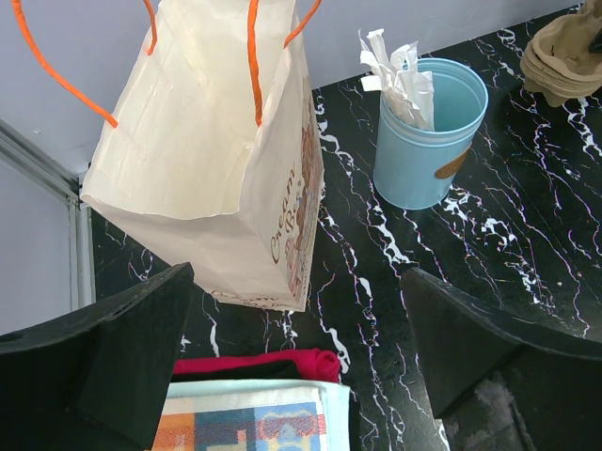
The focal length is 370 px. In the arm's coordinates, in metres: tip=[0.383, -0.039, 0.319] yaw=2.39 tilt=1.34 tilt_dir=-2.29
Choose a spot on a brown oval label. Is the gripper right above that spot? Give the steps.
Brown oval label: at (452, 166)
Spot straight below the gripper: (331, 363)
Gap right in the picture ≈ 0.145 m
Gap up in the picture ≈ 0.201 m
Picture right, in the arm's axes = (cos(yaw), sin(yaw)) = (cos(2.39), sin(2.39)) = (-0.731, 0.683)
Picture up, in the arm's axes = (-sin(yaw), cos(yaw)) = (-0.683, -0.731)
Move = gap right × picture right + gap up × picture up = 0.145 × (-0.731, 0.683) + 0.201 × (-0.683, -0.731) = (-0.243, -0.048) m
Goal = tip + move = (0.383, -0.039) + (-0.243, -0.048) = (0.140, -0.087) m
Distance to move = √((-0.243)² + (-0.048)²) = 0.248 m
Lined up (within 0.02 m)? 0.248 ≥ 0.02, so no
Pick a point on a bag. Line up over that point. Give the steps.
Bag: at (213, 187)
Spot straight below the gripper: (331, 363)
Gap right in the picture ≈ -0.134 m
Gap up in the picture ≈ 0.195 m
Picture right, in the arm's axes = (cos(yaw), sin(yaw)) = (cos(2.39), sin(2.39)) = (-0.731, 0.683)
Picture up, in the arm's axes = (-sin(yaw), cos(yaw)) = (-0.683, -0.731)
Move = gap right × picture right + gap up × picture up = -0.134 × (-0.731, 0.683) + 0.195 × (-0.683, -0.731) = (-0.035, -0.234) m
Goal = tip + move = (0.383, -0.039) + (-0.035, -0.234) = (0.348, -0.273) m
Distance to move = √((-0.035)² + (-0.234)²) = 0.237 m
Lined up to begin with (within 0.02 m)? 0.237 ≥ 0.02, so no
